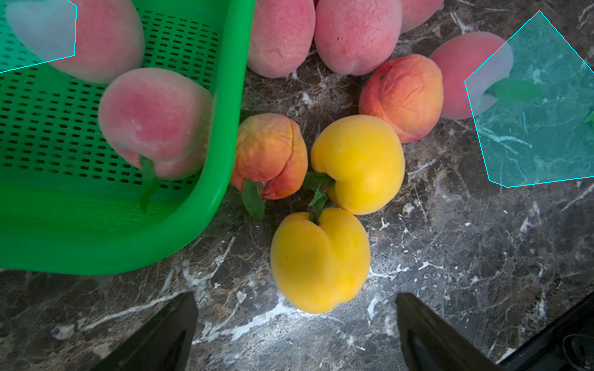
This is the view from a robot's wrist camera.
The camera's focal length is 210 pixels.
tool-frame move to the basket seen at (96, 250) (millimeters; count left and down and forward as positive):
[102, -12, 18]
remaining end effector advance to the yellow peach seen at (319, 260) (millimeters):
44
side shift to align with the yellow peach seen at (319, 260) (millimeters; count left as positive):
-17
